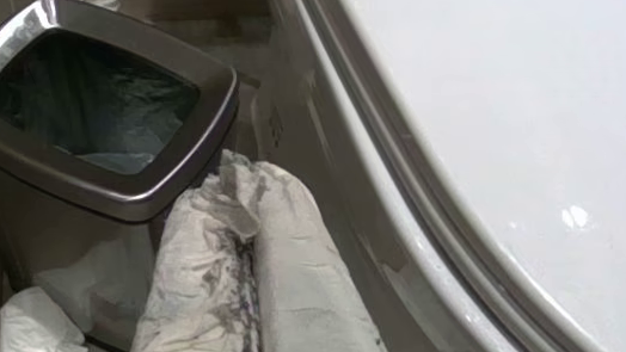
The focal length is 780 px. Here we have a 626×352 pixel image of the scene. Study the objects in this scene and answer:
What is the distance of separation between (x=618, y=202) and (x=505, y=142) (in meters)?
0.061

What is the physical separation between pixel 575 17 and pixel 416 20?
9.2cm

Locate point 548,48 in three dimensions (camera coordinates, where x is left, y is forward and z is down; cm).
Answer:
(-13.1, 48.4, -7.2)

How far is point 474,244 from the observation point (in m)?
0.412

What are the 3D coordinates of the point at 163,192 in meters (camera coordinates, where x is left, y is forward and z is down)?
(0.115, 0.589, 0.012)

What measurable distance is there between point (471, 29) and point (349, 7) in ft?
0.238

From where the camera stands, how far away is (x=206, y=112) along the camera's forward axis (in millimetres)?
640

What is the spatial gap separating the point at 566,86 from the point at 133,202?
30.4 cm

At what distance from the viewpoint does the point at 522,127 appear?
445mm

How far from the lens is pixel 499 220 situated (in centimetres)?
40.7

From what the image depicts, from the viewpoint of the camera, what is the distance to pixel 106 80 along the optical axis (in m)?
0.730

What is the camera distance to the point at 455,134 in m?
0.439

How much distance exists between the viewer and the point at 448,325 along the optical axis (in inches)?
16.62

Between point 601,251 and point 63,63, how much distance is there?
51.4 centimetres

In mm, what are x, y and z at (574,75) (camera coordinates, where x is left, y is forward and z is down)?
(-141, 471, -55)

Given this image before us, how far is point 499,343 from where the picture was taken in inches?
15.83

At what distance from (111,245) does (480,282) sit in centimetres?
33.3

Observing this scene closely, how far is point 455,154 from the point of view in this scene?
0.431 meters
